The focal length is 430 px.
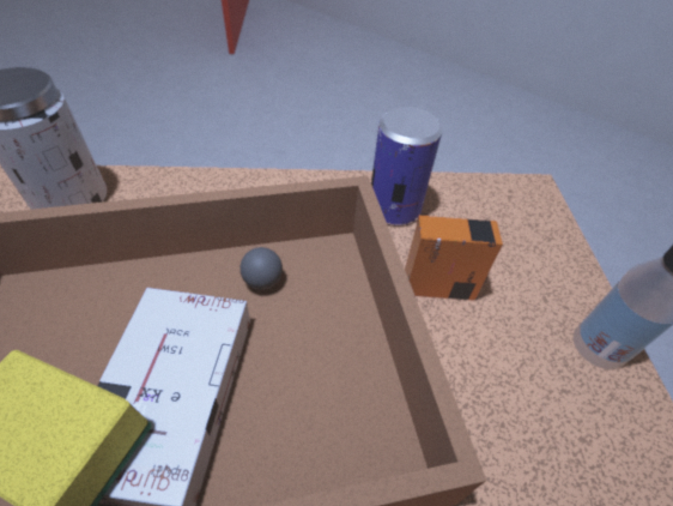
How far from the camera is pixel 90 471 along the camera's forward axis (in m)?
0.26

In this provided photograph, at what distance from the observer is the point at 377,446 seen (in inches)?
13.74

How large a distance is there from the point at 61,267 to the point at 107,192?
123 mm

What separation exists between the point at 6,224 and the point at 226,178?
0.791 ft

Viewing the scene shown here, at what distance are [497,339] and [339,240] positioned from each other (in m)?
0.20

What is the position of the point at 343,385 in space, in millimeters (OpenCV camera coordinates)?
(6, 117, 381)

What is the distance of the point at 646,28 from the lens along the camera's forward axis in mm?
2061

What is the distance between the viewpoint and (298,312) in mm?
429

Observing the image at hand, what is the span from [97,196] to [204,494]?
13.98 inches

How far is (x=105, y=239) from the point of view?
1.419 feet

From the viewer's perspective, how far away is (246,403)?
36.7 centimetres

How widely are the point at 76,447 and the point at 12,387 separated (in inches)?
2.98

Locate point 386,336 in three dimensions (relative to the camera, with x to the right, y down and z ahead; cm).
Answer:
(4.8, 8.0, 41.4)

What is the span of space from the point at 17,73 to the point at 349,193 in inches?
13.70

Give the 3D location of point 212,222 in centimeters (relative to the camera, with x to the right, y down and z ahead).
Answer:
(-12.8, -3.1, 44.5)

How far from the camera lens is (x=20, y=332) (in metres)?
0.40

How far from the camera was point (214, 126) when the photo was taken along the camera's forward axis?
2.20 meters

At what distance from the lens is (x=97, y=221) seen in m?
0.41
